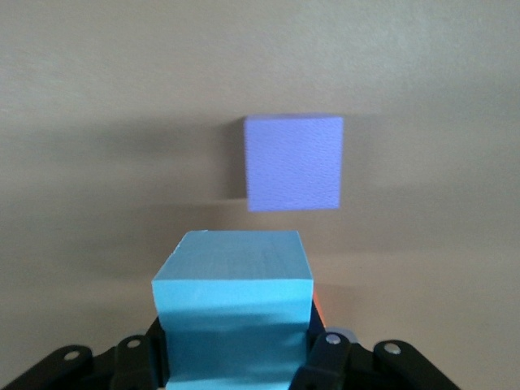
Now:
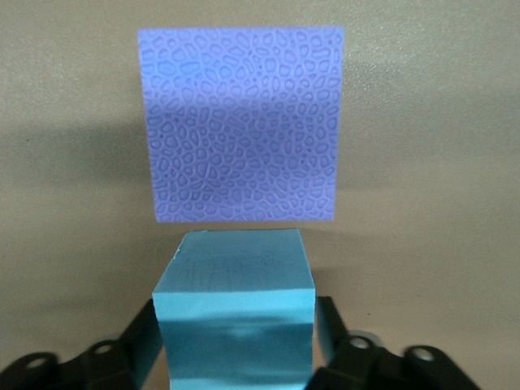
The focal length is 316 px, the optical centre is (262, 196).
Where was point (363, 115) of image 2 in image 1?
[355, 144]
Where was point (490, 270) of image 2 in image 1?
[437, 236]
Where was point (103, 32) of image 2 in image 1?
[200, 100]
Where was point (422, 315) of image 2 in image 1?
[395, 266]
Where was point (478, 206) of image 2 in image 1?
[428, 196]
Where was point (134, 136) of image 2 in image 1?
[217, 160]
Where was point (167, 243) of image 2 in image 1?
[235, 224]
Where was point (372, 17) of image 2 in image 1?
[359, 88]
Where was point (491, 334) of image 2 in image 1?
[439, 277]
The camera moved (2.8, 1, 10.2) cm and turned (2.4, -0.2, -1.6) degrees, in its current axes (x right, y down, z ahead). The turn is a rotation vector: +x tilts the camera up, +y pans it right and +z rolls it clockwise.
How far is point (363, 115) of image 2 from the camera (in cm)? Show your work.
Match in image 1: (355, 144)
Lens distortion: small
Without the rotation = (355, 144) rotated by (-2.4, 0.2, 1.6) degrees = (357, 160)
Disparity in y = 160 − 115 = 45 px
Pixels from centre = 160 − 196 = -36 px
Depth = (focal length × move down − pixels from centre × move ahead) ÷ disparity = (316 × 1 − (-36) × 10.2) ÷ 45 = (316 − (-367.2)) ÷ 45 = 683.2 ÷ 45 = 15.2 cm
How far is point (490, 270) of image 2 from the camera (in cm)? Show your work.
Match in image 1: (437, 236)
Lens distortion: small
Without the rotation = (437, 236) rotated by (-2.4, 0.2, 1.6) degrees = (438, 255)
Disparity in x = 438 − 490 = -52 px
Pixels from centre = 438 − 262 = 176 px
Depth = (focal length × move right − pixels from centre × move ahead) ÷ disparity = (316 × 2.8 − 176 × 10.2) ÷ (-52) = (884.8 − 1795.2) ÷ (-52) = -910.4 ÷ (-52) = 17.5 cm
